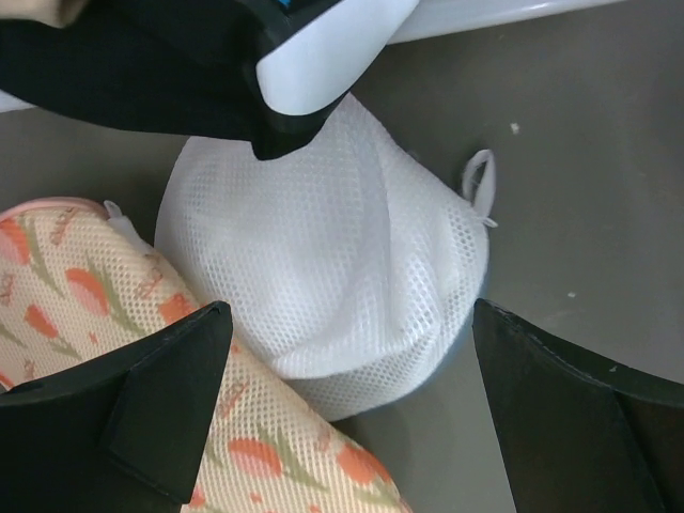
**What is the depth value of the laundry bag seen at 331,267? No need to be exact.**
196 mm

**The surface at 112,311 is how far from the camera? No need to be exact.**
202 mm

